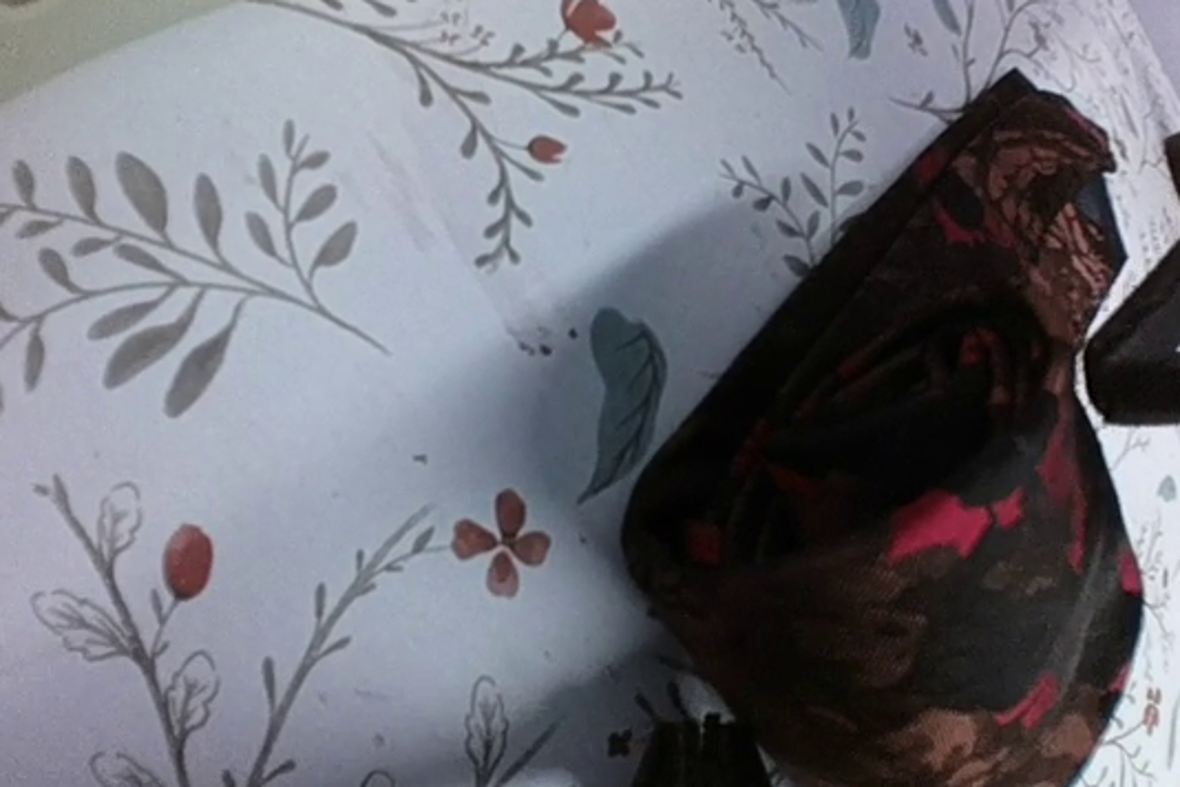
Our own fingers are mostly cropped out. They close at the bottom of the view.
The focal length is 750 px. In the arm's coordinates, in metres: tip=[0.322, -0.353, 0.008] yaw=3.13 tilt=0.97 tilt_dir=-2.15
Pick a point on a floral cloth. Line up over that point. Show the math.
Floral cloth: at (931, 582)
Where the gripper would land: (703, 753)
Offset right in the picture ≈ -0.001 m
Offset up in the picture ≈ 0.022 m
Picture right, in the arm's axes = (cos(yaw), sin(yaw)) = (cos(3.13), sin(3.13)) = (-1.000, 0.012)
Picture up, in the arm's axes = (-sin(yaw), cos(yaw)) = (-0.012, -1.000)
Move = offset right * picture right + offset up * picture up = -0.001 * (-1.000, 0.012) + 0.022 * (-0.012, -1.000) = (0.001, -0.022) m
Target = tip + move = (0.322, -0.353) + (0.001, -0.022) = (0.323, -0.375) m
Distance to move = sqrt(0.001^2 + (-0.022)^2) = 0.022 m
Lined up before the move (within 0.02 m)? 0.022 >= 0.02, so no
